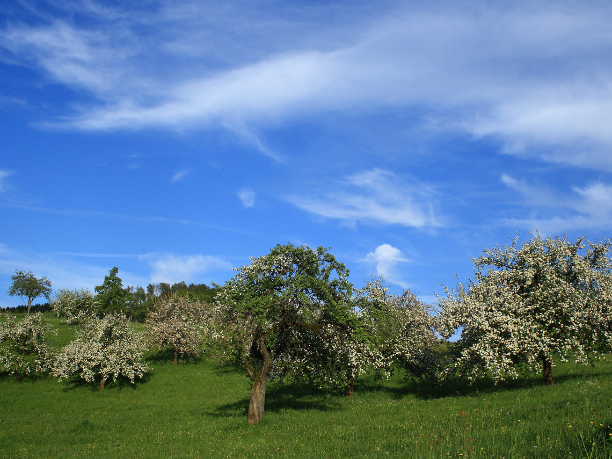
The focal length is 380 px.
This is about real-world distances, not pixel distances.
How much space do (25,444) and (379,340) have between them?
21033mm

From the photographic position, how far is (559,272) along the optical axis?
25799 mm

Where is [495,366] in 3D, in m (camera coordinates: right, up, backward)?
(11.51, -8.35, -22.80)

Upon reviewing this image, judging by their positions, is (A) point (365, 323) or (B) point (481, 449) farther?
(A) point (365, 323)

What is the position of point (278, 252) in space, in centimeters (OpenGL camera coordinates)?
(-155, -137, -2224)

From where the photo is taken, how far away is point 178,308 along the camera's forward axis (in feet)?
199

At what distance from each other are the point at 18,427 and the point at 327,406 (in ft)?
70.9

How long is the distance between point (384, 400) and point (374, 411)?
6563 millimetres

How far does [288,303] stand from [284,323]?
4.81ft

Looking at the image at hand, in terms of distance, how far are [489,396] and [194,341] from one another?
1587 inches

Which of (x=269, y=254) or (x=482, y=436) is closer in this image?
(x=482, y=436)

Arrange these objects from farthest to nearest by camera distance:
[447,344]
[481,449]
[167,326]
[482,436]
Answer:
1. [167,326]
2. [447,344]
3. [482,436]
4. [481,449]

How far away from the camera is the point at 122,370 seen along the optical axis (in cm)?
4343

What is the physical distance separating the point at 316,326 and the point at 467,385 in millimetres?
17037

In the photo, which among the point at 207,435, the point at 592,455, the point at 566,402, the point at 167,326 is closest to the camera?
the point at 592,455

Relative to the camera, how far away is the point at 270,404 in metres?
29.2

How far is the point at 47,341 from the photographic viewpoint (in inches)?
1828

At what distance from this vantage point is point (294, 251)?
872 inches

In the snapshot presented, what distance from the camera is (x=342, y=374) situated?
24.7 meters

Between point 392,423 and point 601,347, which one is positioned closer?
point 392,423

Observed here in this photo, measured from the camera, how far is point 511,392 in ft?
75.2

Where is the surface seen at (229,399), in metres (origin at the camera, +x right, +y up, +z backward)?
(-7.14, -15.97, -36.08)

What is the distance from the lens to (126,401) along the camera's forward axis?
38.5 m
